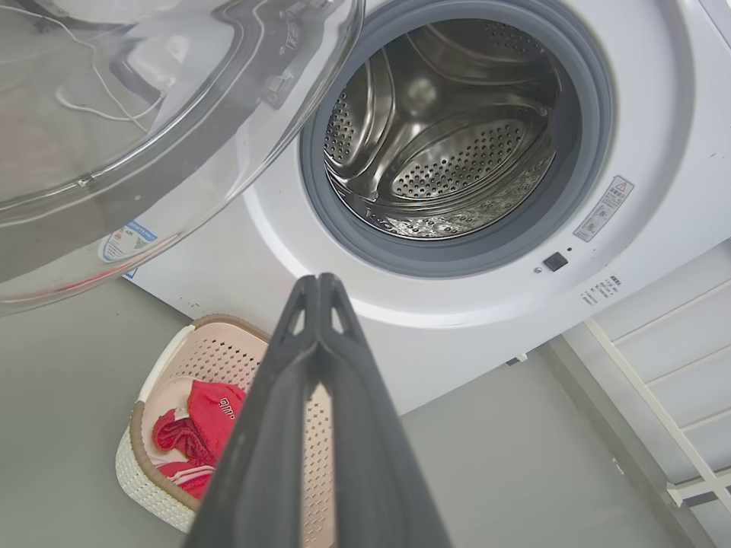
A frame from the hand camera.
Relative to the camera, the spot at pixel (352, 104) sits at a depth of 75.9 centimetres.
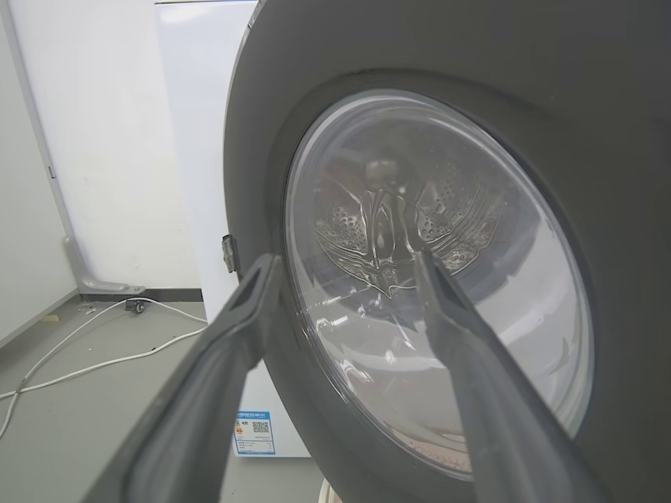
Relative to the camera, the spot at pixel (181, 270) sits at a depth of 117.1 centimetres.
